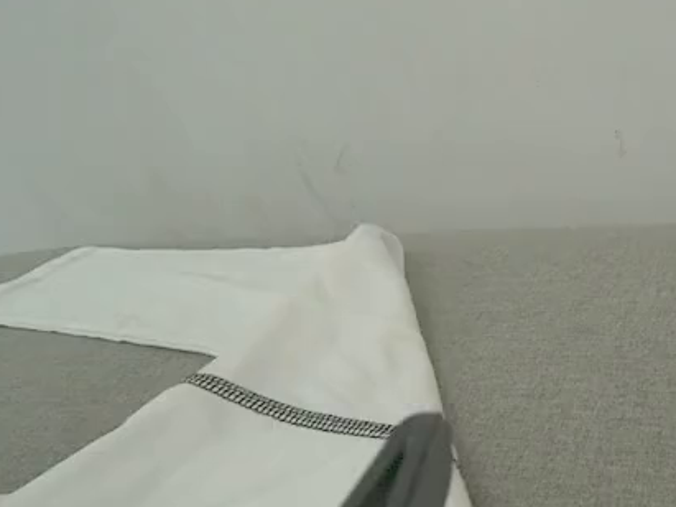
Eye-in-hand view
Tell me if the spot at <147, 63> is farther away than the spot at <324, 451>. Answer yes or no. Yes.
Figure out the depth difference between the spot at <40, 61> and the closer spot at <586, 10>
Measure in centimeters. About 24.7 centimeters.
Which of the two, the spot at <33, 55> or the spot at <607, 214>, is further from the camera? Farther: the spot at <33, 55>
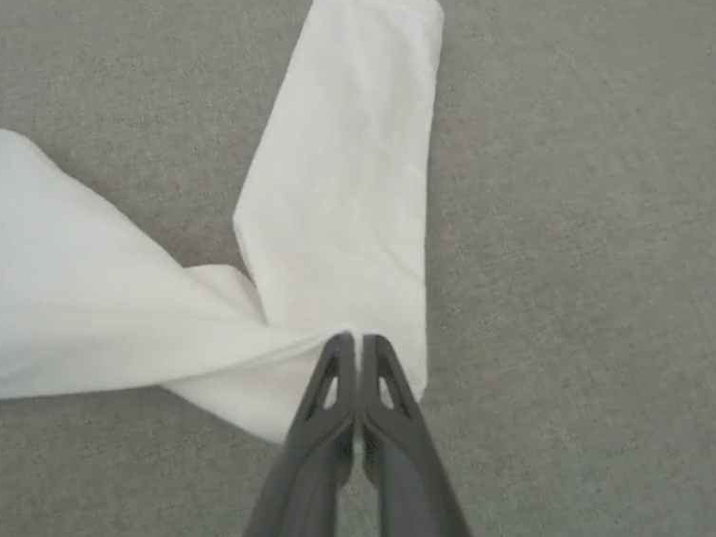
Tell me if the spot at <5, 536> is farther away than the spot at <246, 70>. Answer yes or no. No.
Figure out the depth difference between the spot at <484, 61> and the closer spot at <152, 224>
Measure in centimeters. About 7.2 centimeters.
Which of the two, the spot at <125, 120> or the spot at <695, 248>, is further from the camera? Farther: the spot at <125, 120>
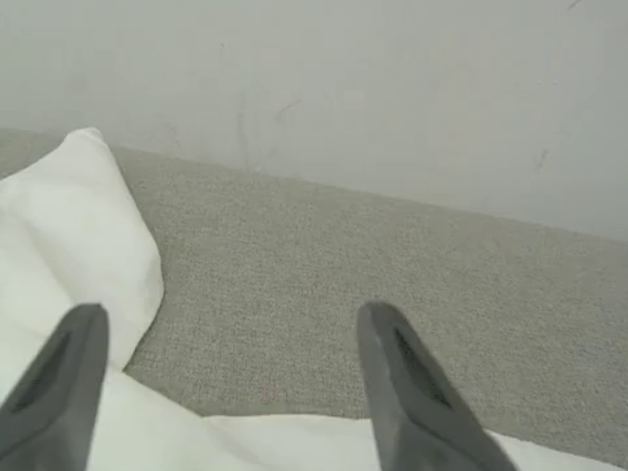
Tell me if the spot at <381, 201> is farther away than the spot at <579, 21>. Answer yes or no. No.
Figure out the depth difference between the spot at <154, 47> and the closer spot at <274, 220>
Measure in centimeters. About 17.2 centimeters.
